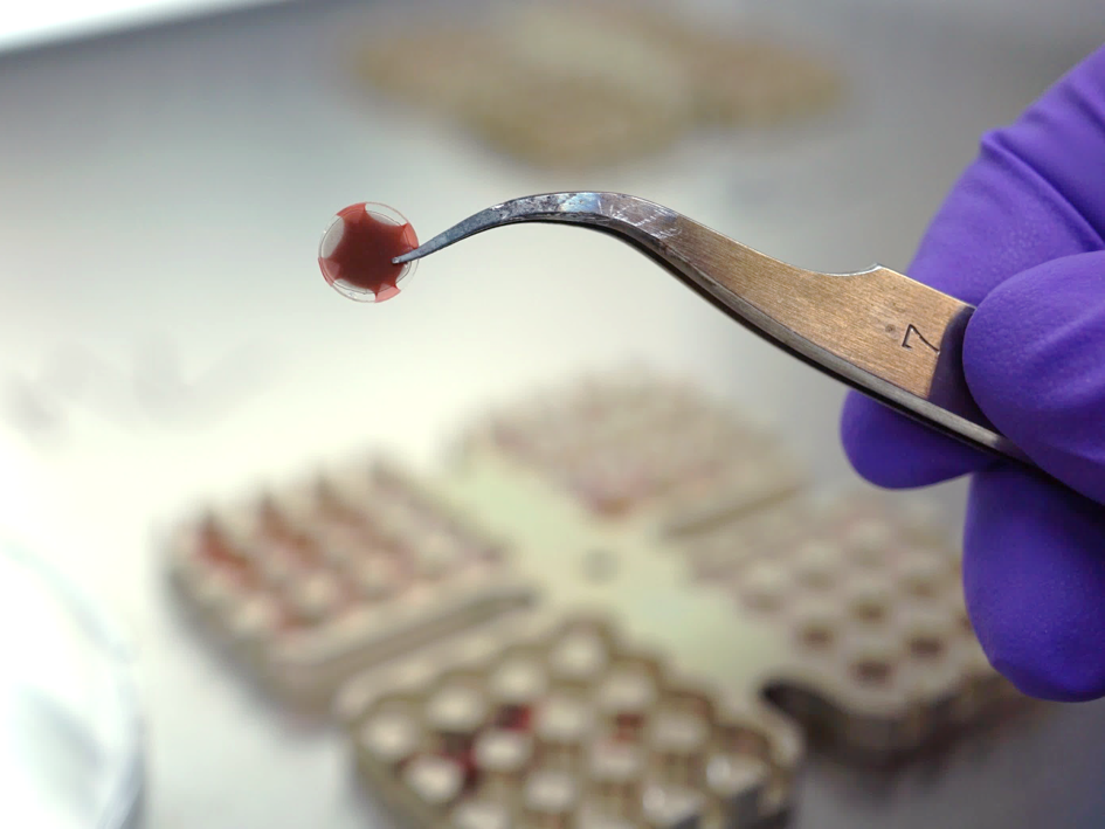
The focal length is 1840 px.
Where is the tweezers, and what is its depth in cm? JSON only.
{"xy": [791, 305], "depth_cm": 15.4}
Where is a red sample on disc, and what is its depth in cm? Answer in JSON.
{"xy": [366, 251], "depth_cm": 15.4}
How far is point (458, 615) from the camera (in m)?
0.219
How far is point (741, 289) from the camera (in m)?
0.153
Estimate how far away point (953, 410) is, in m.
0.164
